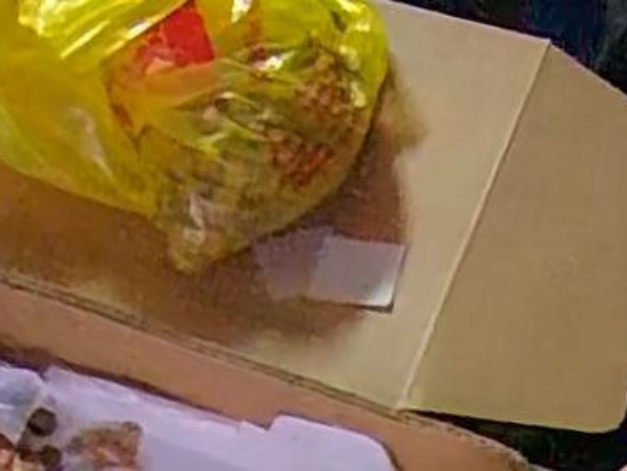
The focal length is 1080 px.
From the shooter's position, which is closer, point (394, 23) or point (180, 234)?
point (180, 234)

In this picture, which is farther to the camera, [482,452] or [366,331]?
[366,331]

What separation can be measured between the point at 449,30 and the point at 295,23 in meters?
0.146

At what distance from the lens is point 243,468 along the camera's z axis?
43.4 cm

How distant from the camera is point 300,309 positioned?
0.447 meters

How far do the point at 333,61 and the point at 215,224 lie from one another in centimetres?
10.2

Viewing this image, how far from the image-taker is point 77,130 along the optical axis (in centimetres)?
46.6

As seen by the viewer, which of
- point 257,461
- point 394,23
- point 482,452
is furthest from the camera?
point 394,23

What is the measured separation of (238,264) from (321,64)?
0.328 ft

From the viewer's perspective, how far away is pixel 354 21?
0.555 meters

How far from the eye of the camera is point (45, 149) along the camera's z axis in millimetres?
469

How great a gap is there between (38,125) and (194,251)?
0.086 m

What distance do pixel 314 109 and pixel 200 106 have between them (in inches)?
1.92

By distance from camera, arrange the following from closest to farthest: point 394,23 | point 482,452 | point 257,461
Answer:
point 482,452 → point 257,461 → point 394,23

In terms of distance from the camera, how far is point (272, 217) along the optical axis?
0.450 m

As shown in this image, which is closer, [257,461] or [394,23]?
[257,461]

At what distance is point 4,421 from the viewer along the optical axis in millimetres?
456

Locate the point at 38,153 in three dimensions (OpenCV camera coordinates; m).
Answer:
(-0.114, -0.035, 0.469)

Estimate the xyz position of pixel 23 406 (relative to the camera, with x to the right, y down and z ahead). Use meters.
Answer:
(-0.114, 0.067, 0.456)

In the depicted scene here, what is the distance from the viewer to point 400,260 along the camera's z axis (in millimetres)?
462

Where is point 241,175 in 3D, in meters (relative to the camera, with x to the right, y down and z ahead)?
(-0.029, -0.025, 0.445)

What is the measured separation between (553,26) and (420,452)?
1.648m

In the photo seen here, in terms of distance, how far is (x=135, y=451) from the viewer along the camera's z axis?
0.440m
